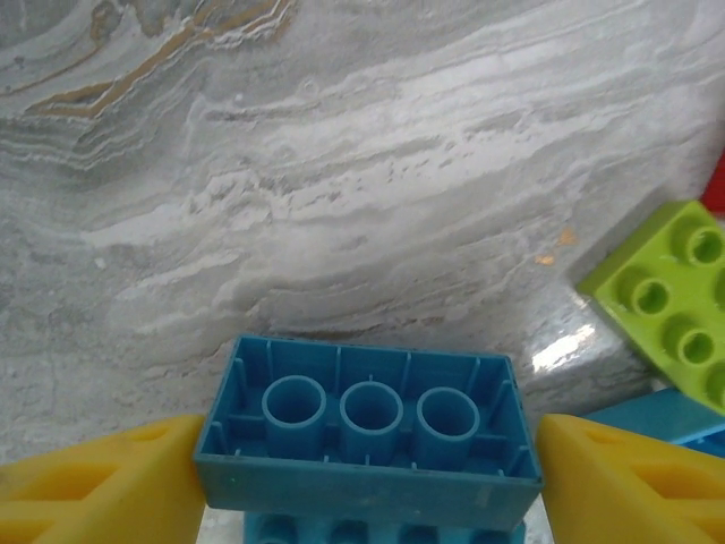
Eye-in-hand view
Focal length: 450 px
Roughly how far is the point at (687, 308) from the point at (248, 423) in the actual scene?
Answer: Straight line: 10.1 centimetres.
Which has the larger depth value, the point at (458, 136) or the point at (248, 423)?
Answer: the point at (458, 136)
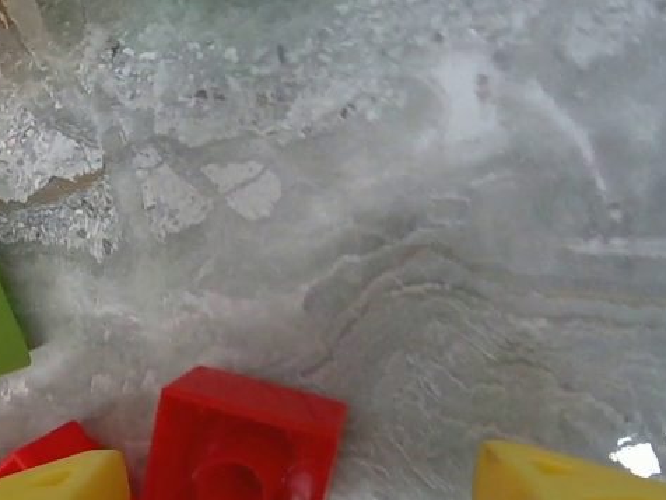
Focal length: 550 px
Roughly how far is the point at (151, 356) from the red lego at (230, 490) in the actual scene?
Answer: Straight line: 3.7 centimetres.
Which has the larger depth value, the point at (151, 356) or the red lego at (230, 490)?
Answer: the point at (151, 356)
